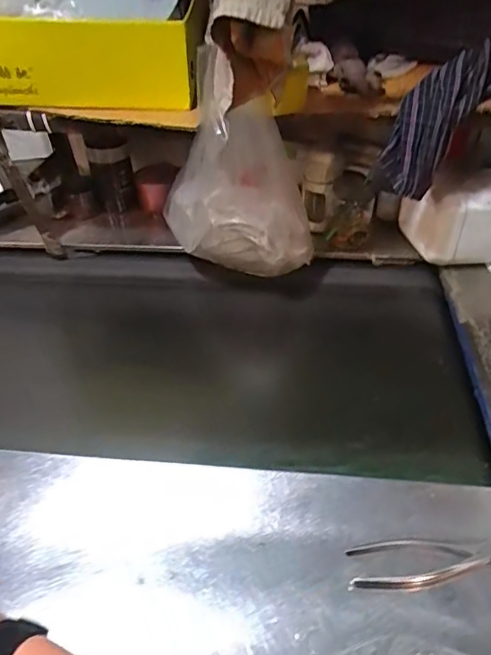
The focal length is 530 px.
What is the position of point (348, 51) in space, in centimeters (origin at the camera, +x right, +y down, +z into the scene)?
(16.7, -44.6, 85.6)

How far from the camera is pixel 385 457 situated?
642 millimetres

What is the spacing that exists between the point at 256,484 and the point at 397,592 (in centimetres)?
17.5

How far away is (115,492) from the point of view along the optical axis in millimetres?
579

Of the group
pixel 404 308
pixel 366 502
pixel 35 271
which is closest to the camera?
pixel 366 502

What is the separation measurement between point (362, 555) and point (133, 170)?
35.78 inches

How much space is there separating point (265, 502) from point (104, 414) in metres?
0.553

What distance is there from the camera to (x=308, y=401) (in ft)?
3.144

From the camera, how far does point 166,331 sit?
38.37 inches

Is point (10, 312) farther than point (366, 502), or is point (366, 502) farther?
point (10, 312)

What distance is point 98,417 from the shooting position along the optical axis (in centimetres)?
103.6

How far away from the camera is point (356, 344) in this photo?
0.912 m

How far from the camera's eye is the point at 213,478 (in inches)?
22.91

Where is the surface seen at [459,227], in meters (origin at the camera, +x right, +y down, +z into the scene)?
(0.353, -0.166, 0.866)

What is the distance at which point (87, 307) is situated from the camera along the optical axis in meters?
0.968

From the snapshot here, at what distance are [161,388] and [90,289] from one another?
226 mm

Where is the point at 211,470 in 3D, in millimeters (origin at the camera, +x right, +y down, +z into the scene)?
(-38, 160, 587)

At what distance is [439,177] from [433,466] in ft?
1.671

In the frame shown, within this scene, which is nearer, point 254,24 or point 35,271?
point 254,24

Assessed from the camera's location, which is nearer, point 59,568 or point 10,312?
point 59,568

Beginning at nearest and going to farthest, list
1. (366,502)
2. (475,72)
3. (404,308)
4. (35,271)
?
(366,502), (475,72), (404,308), (35,271)

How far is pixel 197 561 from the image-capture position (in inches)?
20.68

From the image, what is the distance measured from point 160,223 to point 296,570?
771mm
